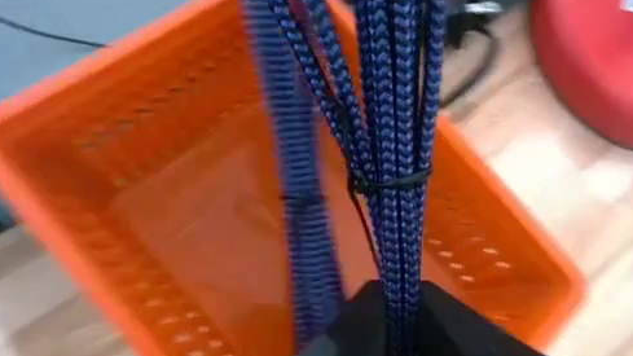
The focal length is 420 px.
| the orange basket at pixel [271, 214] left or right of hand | left |
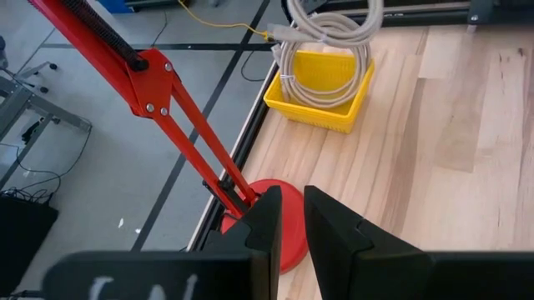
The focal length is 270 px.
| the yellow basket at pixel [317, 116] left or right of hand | right |
